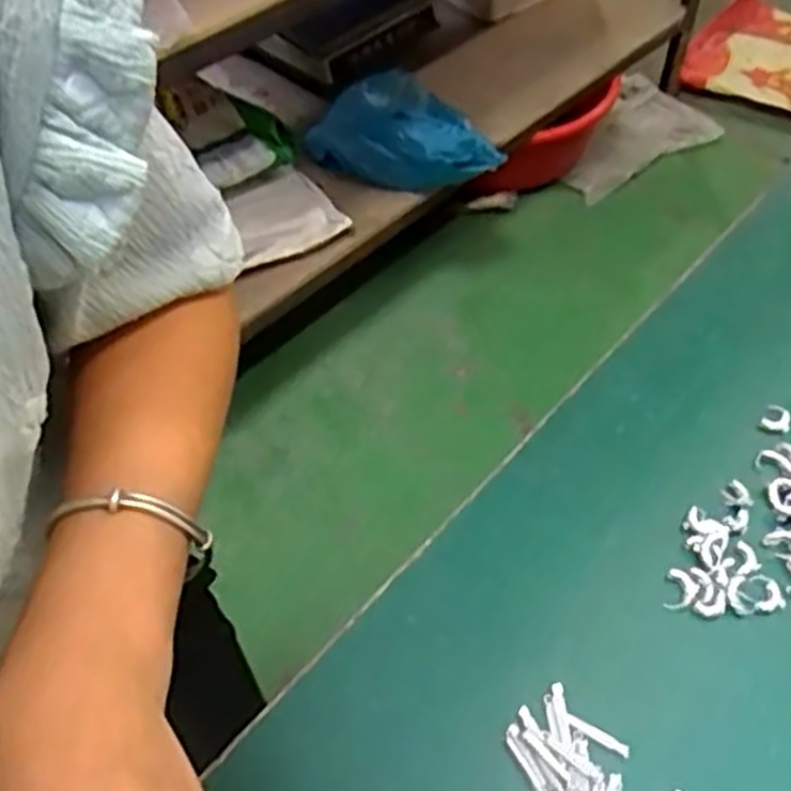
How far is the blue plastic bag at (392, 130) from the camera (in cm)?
128.8
